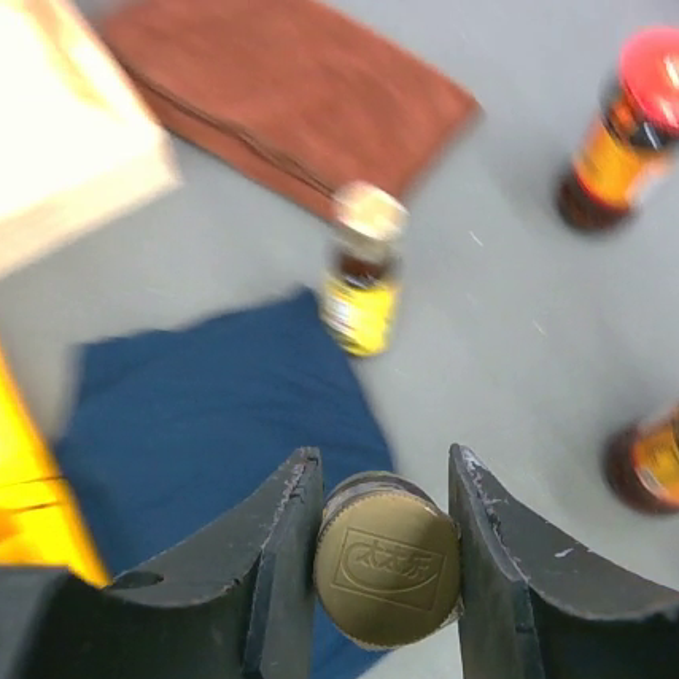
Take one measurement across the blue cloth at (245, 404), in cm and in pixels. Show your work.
Actual size ≈ 18.7 cm
Edges: (65, 473), (349, 365)
Size in pixels = √((349 − 65)² + (473 − 365)²) = 304 px
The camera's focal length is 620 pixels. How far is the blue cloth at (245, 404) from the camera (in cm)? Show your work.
Distance from the camera = focal length × actual size ÷ size in pixels = 620 × 18.7 ÷ 304 = 38.1 cm
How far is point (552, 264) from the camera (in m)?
0.481
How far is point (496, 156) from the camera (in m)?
0.511
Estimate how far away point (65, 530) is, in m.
0.356
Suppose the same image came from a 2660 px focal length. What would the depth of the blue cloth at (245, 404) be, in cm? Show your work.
Distance from the camera = focal length × actual size ÷ size in pixels = 2660 × 18.7 ÷ 304 = 163.6 cm
